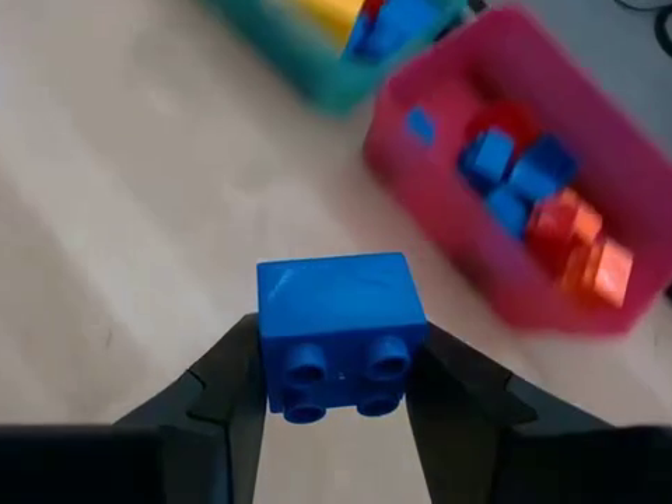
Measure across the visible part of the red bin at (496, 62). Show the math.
Actual size ≈ 13.3 cm
Opposite edges: (452, 260), (612, 105)
Size in pixels = √((612 - 452)² + (260 - 105)²) = 223 px
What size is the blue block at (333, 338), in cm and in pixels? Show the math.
Actual size ≈ 3.2 cm
Opposite edges: (260, 344), (426, 331)
Size in pixels = √((426 - 260)² + (344 - 331)²) = 167 px
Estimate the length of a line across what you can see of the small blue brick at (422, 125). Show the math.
Actual size ≈ 2.2 cm
Opposite edges: (409, 112), (434, 137)
Size in pixels = √((434 - 409)² + (137 - 112)²) = 35 px
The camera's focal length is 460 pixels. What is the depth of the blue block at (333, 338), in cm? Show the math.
Depth = focal length × actual size / size in pixels = 460 × 3.2 / 167 = 8.8 cm
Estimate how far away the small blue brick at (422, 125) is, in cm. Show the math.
Depth = focal length × actual size / size in pixels = 460 × 2.2 / 35 = 28.9 cm
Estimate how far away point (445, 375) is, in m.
0.08
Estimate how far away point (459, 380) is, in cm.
7.3
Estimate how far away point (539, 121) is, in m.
0.31
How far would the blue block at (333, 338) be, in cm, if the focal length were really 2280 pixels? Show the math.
Depth = focal length × actual size / size in pixels = 2280 × 3.2 / 167 = 43.7 cm
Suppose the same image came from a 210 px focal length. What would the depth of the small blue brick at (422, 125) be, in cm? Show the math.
Depth = focal length × actual size / size in pixels = 210 × 2.2 / 35 = 13.2 cm
